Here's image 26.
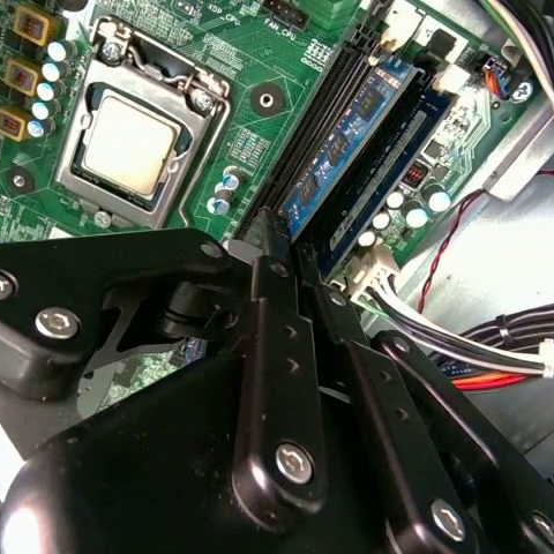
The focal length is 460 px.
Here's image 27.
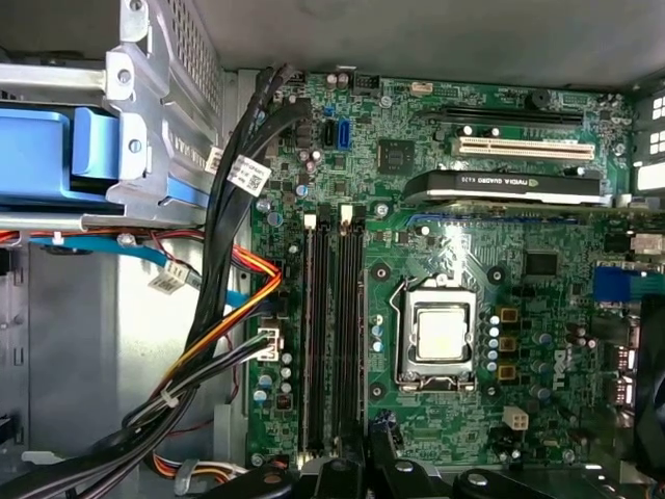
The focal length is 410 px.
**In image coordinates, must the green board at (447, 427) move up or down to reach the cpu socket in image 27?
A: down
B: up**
B

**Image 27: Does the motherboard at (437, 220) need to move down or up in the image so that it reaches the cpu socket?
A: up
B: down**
B

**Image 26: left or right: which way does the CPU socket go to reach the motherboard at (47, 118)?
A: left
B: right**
A

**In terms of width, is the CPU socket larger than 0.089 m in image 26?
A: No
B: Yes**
A

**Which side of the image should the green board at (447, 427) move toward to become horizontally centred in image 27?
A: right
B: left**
B

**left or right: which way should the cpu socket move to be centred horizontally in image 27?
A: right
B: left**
B

